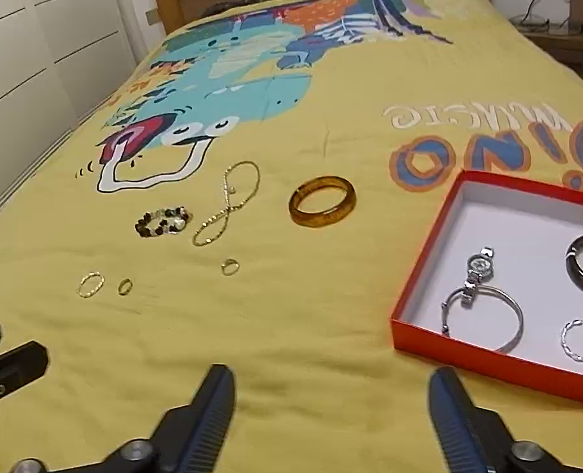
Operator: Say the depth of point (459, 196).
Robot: Approximately 38.3 cm.
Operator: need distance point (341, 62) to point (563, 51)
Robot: Estimated: 109.5 cm.
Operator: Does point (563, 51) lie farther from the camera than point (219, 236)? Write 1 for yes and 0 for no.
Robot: 1
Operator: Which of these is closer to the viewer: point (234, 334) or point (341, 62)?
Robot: Point (234, 334) is closer to the camera.
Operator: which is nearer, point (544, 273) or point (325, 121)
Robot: point (544, 273)
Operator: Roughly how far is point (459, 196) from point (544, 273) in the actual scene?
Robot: Just about 12.2 cm.
